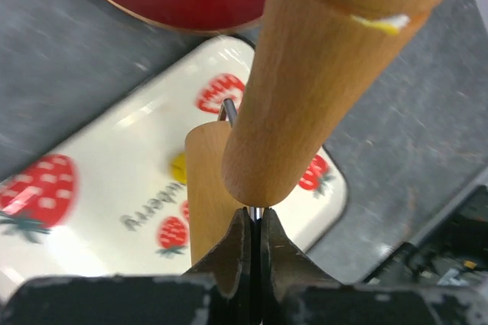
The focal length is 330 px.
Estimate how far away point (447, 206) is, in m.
0.514
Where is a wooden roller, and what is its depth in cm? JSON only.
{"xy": [325, 52], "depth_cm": 5.7}
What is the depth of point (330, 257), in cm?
43.4
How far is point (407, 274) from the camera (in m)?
0.481
